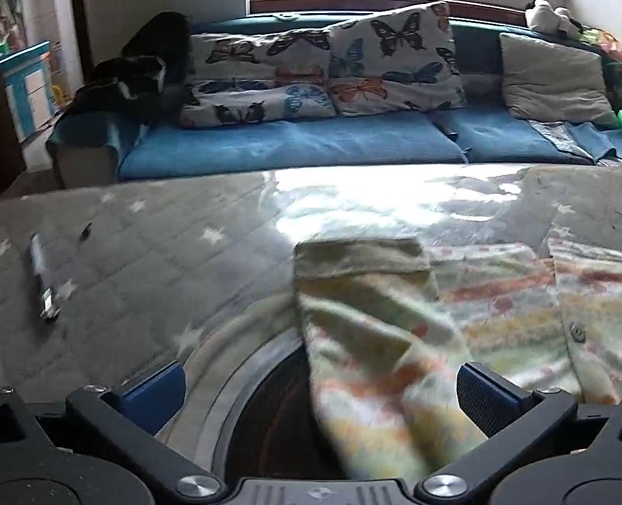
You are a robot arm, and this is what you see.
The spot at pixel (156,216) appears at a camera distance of 15.5 in.
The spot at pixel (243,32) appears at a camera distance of 64.3 in.
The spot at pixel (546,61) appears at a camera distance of 63.6 in.
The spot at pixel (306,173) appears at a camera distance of 17.9 in.
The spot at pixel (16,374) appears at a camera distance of 9.3 in.
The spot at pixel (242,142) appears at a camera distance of 52.6 in.
